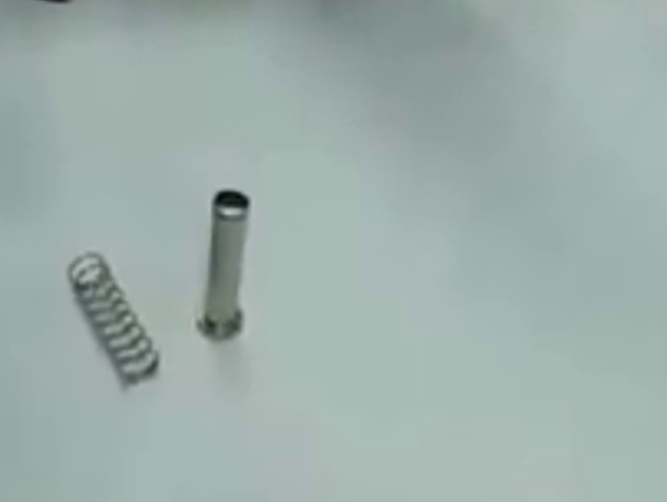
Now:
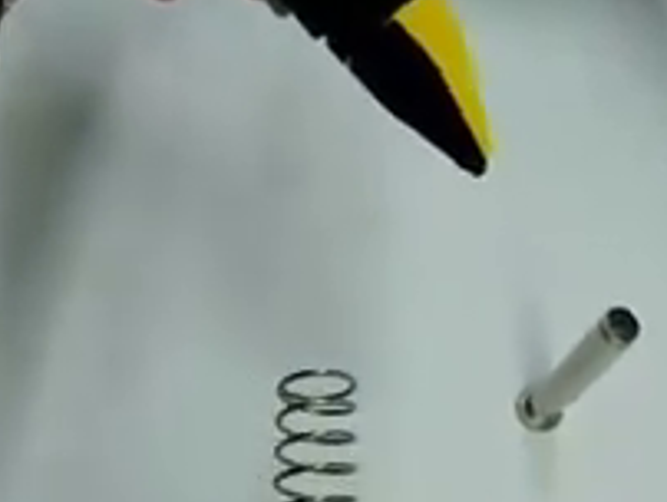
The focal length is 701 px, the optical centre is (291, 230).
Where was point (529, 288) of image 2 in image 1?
[208, 225]
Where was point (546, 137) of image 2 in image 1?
[232, 101]
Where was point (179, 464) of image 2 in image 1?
out of view
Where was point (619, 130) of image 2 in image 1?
[291, 86]
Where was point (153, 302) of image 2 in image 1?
out of view
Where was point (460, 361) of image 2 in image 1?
[147, 295]
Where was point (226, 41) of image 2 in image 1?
out of view
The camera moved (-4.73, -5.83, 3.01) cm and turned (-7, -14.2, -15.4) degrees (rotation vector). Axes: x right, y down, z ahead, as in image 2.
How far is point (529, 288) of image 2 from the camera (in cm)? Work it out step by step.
Same point in image 1: (208, 225)
Lens distortion: too large to triangulate
Depth ≈ 25.4 cm
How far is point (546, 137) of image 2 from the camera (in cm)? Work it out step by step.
Same point in image 1: (232, 101)
Lens distortion: too large to triangulate
Depth ≈ 31.1 cm
